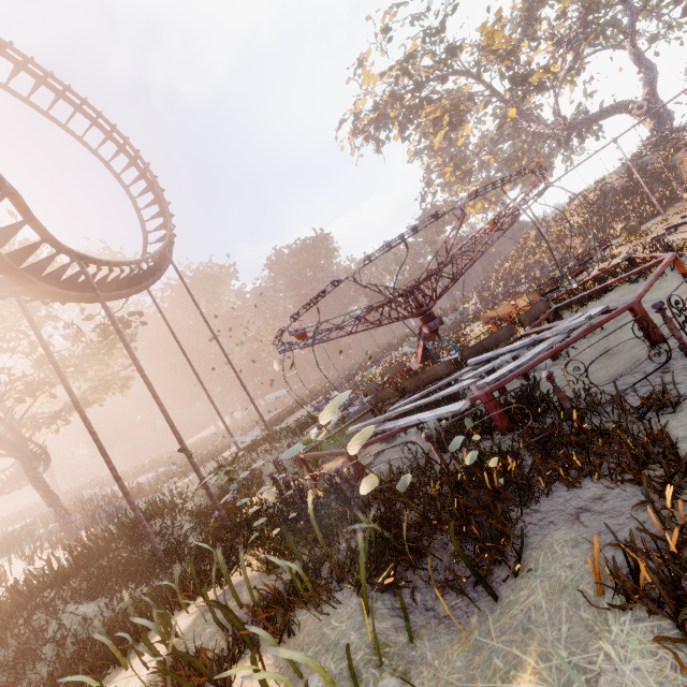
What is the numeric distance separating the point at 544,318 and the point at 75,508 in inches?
1489

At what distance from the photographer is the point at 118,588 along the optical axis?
9.43 meters

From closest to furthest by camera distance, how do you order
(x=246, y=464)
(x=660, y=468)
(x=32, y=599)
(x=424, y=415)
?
(x=660, y=468)
(x=424, y=415)
(x=32, y=599)
(x=246, y=464)

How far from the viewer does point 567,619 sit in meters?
2.68

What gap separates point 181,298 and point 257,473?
5972cm

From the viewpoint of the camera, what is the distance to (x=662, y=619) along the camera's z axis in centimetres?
231

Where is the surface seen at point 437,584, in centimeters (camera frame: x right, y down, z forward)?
(116, 297, 423)

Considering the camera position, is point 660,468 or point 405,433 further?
point 405,433

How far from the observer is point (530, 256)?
39219 mm

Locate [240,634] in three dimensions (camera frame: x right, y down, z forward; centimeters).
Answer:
(-137, 388, 457)

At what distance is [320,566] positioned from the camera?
5160mm

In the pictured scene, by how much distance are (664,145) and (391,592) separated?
42.5 meters

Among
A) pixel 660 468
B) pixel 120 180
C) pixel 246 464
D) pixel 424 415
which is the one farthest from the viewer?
pixel 120 180

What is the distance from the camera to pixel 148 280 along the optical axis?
17.1 metres

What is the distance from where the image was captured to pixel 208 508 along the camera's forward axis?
1377 centimetres

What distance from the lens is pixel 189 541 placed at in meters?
11.0

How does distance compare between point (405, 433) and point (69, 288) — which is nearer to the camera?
point (405, 433)

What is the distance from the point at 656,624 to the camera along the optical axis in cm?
231

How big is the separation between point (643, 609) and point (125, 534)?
13838 millimetres

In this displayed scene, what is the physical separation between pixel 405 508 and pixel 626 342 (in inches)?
240

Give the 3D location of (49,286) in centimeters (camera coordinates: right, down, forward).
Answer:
(-864, -169, 1011)

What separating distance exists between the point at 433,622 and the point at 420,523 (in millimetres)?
1102

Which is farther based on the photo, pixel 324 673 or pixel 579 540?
pixel 579 540
